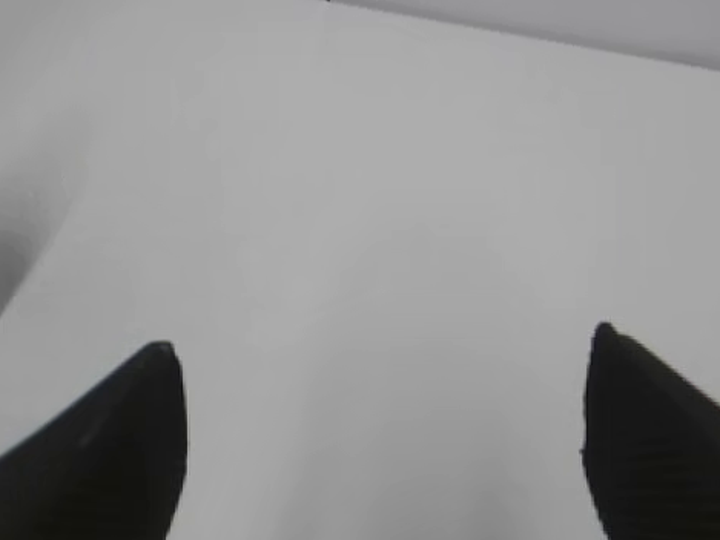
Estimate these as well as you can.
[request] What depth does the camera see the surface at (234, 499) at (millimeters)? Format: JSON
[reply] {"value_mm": 312}
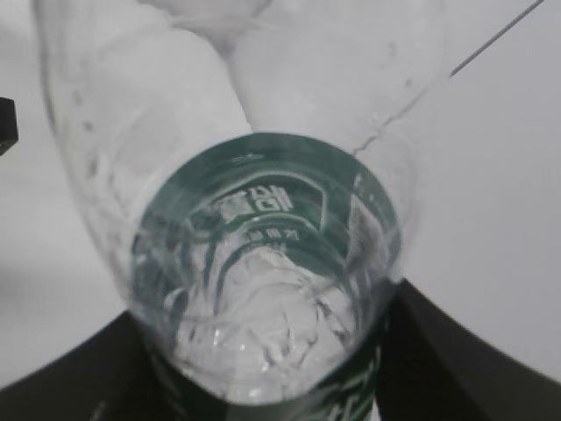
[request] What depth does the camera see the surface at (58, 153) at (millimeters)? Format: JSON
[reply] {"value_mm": 381}
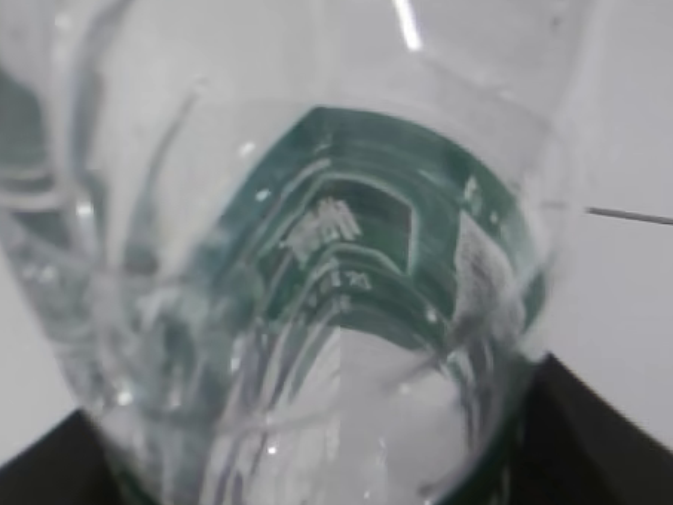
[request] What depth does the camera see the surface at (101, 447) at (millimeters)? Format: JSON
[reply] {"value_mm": 83}
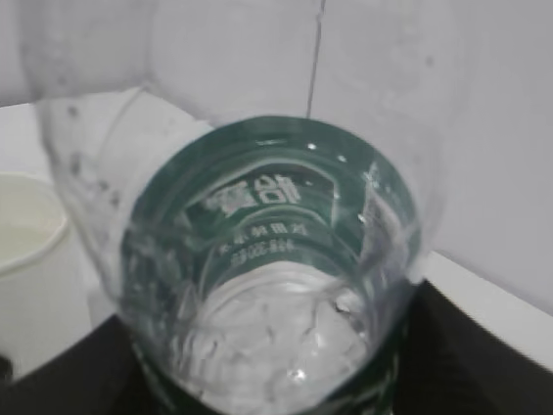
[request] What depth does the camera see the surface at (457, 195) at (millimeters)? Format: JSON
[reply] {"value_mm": 438}
